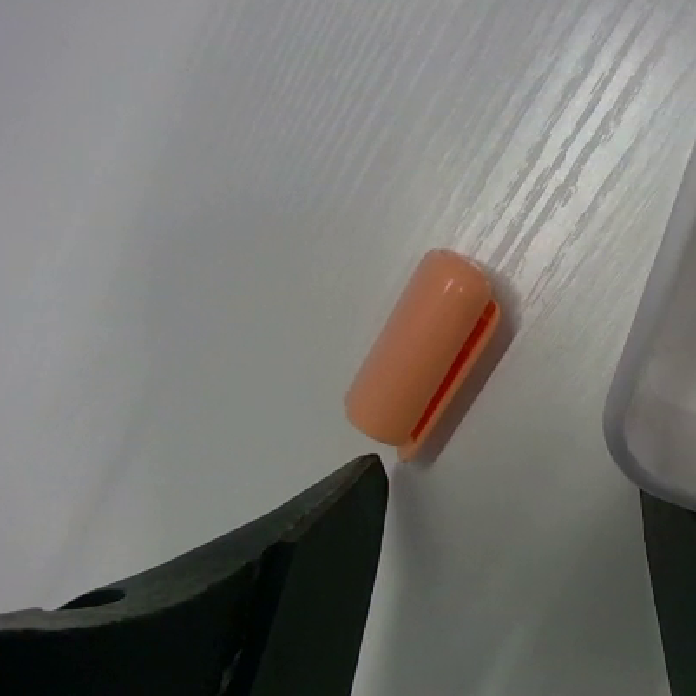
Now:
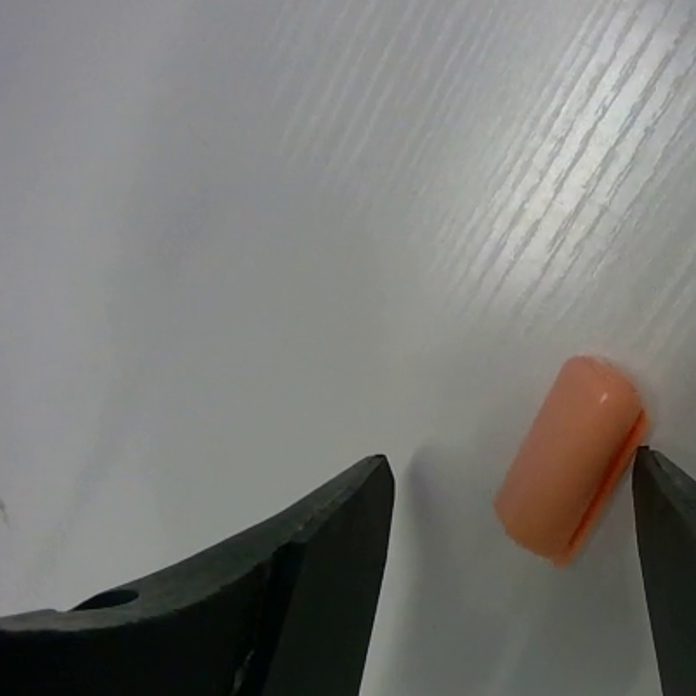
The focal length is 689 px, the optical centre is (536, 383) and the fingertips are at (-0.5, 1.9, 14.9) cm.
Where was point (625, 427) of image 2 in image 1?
[474, 317]
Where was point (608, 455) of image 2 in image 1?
[458, 344]
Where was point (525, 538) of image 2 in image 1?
[374, 430]
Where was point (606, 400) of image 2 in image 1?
[452, 287]
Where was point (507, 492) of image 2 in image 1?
[362, 387]
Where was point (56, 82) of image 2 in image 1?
out of view
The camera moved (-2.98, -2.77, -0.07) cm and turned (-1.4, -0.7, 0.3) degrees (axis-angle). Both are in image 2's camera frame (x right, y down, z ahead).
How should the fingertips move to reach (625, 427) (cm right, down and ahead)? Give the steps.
Same point in image 1: (474, 317)
Lens distortion: small
Without the rotation = (474, 317) rotated by (1.4, 0.7, -0.3) degrees = (482, 300)
Shift in x = 482 - 625 = -143 px
Pixels from centre = 482 - 536 = -54 px
Depth = (focal length * move right - pixels from centre * move ahead) / shift = (689 * (-2.98) - (-54) * (-0.07)) / (-143) = (-2053.22 - 3.78) / (-143) = -2057 / (-143) = 14.4 cm
Right of the camera = (x - centre x) * depth / focal length = (625 - 536) * 14.4 / 689 = 1.9 cm
Down from the camera = (y - centre y) * depth / focal length = (427 - 383) * 14.4 / 689 = 0.9 cm
From the fingertips = (right, down, depth) - fingertips = (1.9, 0.9, 14.4) - (-0.5, 1.9, 14.9) = (2.4, -1.0, -0.5) cm
Between the fingers? maybe
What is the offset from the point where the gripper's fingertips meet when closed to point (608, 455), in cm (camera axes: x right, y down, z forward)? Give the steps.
Same point in image 1: (458, 344)
Lens distortion: small
Without the rotation = (458, 344) rotated by (1.4, 0.7, -0.3) degrees = (466, 328)
Shift in x = 466 - 608 = -142 px
Pixels from centre = 466 - 536 = -70 px
Depth = (focal length * move right - pixels from centre * move ahead) / shift = (689 * (-2.98) - (-70) * (-0.07)) / (-142) = (-2053.22 - 4.9) / (-142) = -2058.12 / (-142) = 14.5 cm
Right of the camera = (x - centre x) * depth / focal length = (608 - 536) * 14.5 / 689 = 1.5 cm
Down from the camera = (y - centre y) * depth / focal length = (455 - 383) * 14.5 / 689 = 1.5 cm
From the fingertips = (right, down, depth) - fingertips = (1.5, 1.5, 14.5) - (-0.5, 1.9, 14.9) = (2.0, -0.4, -0.4) cm
Between the fingers? maybe
